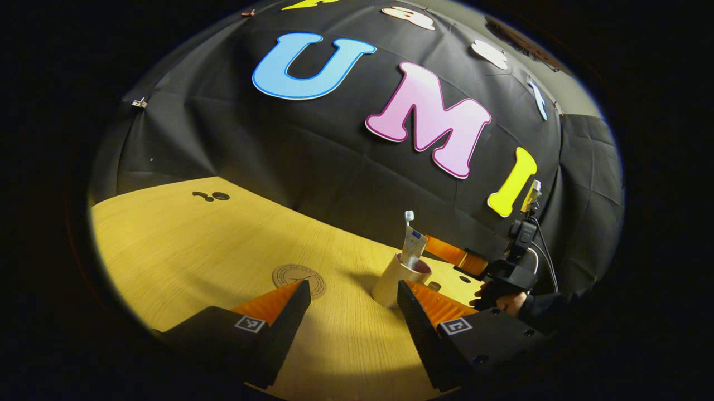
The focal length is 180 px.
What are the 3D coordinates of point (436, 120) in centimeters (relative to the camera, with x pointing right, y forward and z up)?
(22.1, 40.8, 27.1)

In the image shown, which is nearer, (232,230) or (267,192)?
(232,230)

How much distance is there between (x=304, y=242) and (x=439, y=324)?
34.6 centimetres

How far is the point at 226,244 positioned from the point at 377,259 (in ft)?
1.141

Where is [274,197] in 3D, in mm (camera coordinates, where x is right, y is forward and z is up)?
(-252, 509, 33)

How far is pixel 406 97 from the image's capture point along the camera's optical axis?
15.02 inches

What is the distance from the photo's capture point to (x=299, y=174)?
1.562 ft

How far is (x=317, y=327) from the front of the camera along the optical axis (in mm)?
171

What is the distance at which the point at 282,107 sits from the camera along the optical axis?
1.235ft

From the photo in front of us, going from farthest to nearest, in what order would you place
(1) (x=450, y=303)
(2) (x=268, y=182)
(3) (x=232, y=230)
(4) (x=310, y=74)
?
1. (2) (x=268, y=182)
2. (4) (x=310, y=74)
3. (3) (x=232, y=230)
4. (1) (x=450, y=303)

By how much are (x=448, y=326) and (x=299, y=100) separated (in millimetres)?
528

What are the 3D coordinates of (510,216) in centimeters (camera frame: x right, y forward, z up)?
(63.3, 53.4, -4.5)

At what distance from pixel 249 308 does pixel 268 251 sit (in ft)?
0.728

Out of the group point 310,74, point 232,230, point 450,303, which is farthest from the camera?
point 310,74

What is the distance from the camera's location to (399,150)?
445 millimetres

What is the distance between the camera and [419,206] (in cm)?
51.4

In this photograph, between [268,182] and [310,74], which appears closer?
[310,74]

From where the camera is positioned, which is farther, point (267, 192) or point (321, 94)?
point (267, 192)

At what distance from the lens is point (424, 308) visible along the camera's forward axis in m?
0.094

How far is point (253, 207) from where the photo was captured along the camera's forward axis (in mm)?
417

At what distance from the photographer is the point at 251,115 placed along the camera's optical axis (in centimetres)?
38.2

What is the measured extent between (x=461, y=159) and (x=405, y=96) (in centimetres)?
26.1

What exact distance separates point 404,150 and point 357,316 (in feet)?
1.442
